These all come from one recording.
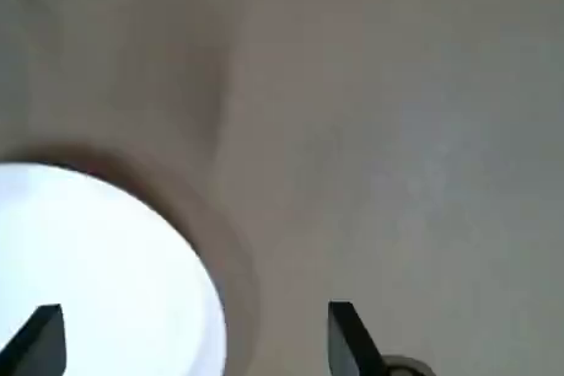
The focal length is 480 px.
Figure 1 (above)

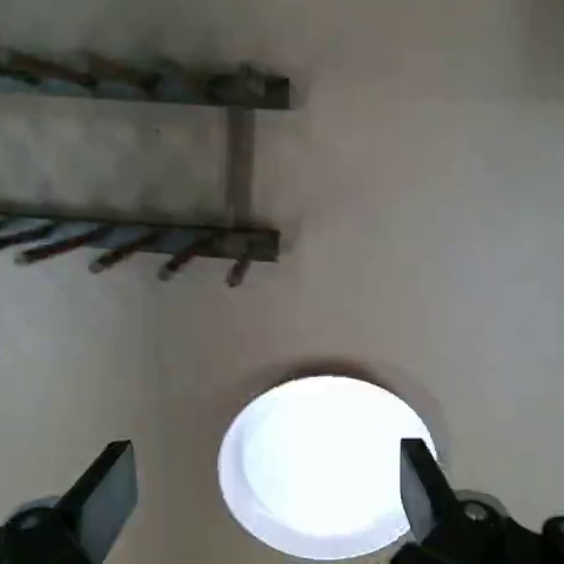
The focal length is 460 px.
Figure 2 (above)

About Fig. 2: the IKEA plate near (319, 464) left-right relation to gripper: Right
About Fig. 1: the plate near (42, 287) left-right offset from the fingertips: 9.0 cm left
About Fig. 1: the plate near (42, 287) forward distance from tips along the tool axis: 9.3 cm
